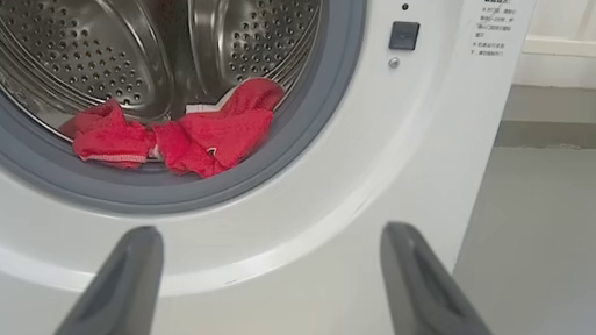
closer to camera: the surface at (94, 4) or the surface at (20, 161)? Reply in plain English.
That's the surface at (20, 161).

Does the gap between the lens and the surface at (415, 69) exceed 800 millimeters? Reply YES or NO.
NO

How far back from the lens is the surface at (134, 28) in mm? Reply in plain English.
I'd estimate 746 millimeters.

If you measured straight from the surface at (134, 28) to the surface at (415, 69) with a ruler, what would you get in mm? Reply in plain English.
It comes to 444 millimeters.

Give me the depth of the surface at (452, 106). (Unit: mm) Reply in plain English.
Roughly 455 millimeters from the viewpoint.

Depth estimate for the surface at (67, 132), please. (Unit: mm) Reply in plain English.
Maybe 501 millimeters.

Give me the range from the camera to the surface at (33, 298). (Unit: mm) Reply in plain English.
472 millimeters from the camera.

